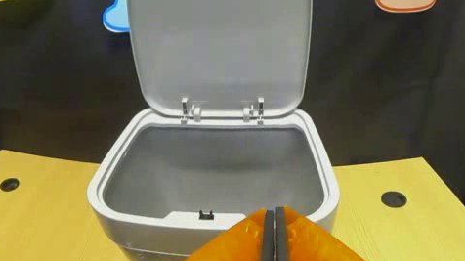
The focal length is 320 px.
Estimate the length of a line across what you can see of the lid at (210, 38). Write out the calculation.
True size ≈ 15.9 cm
Edge pixels: (131, 38), (309, 38)
Size in the image = 309 - 131 = 178 px
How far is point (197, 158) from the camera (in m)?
0.342
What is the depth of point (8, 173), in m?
0.509
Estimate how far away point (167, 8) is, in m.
0.252
